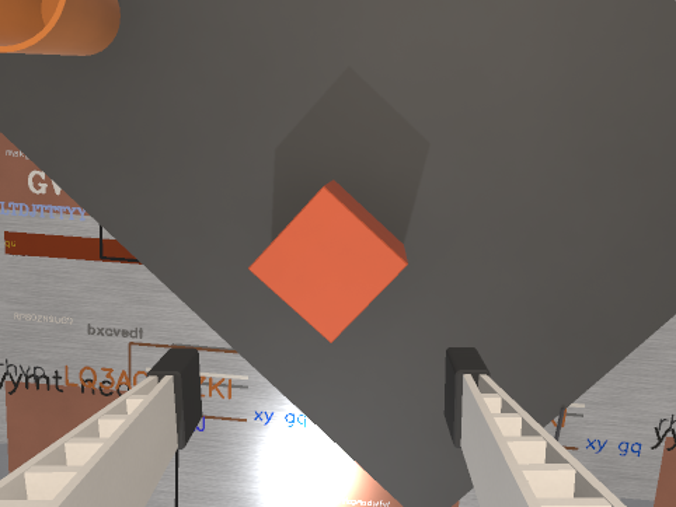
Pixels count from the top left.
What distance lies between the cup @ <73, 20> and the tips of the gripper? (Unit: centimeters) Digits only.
24.7
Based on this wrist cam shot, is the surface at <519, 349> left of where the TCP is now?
nope
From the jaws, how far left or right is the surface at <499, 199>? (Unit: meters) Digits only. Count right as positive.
0.101
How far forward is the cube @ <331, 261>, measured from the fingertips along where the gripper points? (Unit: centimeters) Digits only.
14.9
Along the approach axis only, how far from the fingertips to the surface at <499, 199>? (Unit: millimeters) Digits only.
208
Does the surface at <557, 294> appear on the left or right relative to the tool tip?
right
